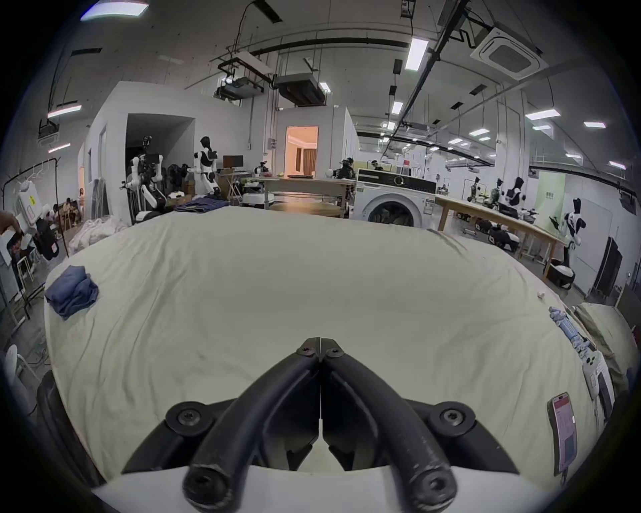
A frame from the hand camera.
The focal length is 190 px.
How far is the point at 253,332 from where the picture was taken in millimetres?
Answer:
Around 249 mm.
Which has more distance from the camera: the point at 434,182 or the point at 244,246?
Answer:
The point at 434,182.
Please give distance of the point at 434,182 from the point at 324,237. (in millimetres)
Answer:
Around 1035 mm.
